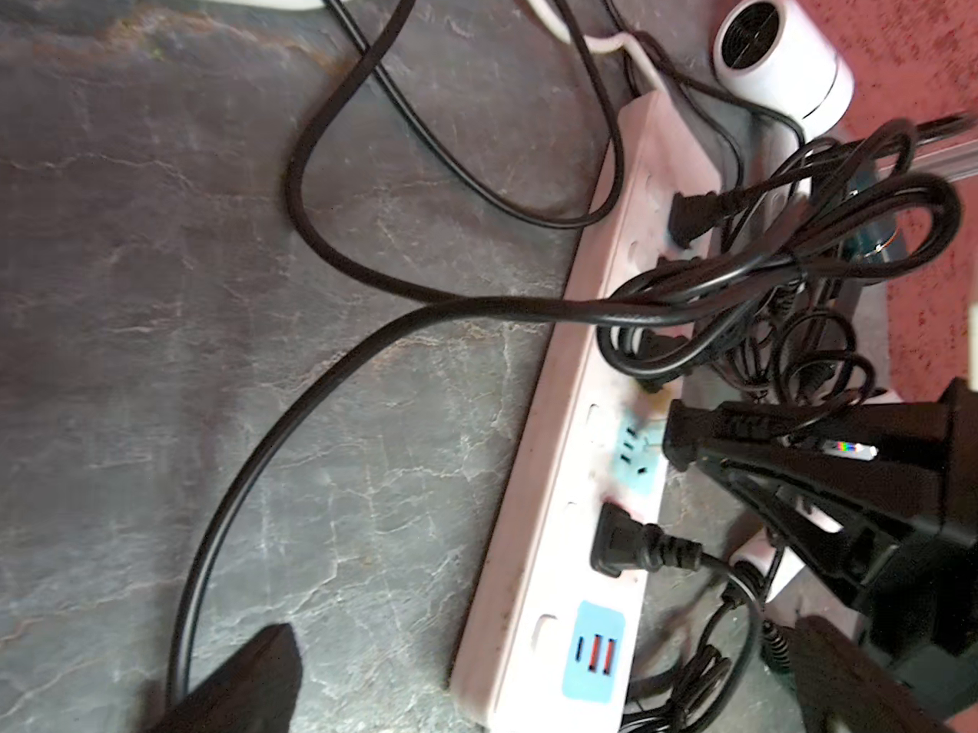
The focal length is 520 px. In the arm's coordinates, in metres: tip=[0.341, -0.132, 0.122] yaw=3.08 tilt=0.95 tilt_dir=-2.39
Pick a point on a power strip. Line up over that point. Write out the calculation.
Power strip: pixel (542, 668)
Where the gripper would land: (315, 554)
Offset right in the picture ≈ 0.076 m
Offset up in the picture ≈ -0.044 m
Picture right, in the arm's axes = (cos(yaw), sin(yaw)) = (cos(3.08), sin(3.08)) = (-0.998, 0.062)
Picture up, in the arm's axes = (-sin(yaw), cos(yaw)) = (-0.062, -0.998)
Move = offset right × picture right + offset up × picture up = 0.076 × (-0.998, 0.062) + (-0.044) × (-0.062, -0.998) = (-0.073, 0.049) m
Target = tip + move = (0.341, -0.132) + (-0.073, 0.049) = (0.268, -0.083) m
Distance to move = √((-0.073)² + 0.049²) = 0.088 m
Lined up before moving (within 0.02 m)? 0.088 ≥ 0.02, so no
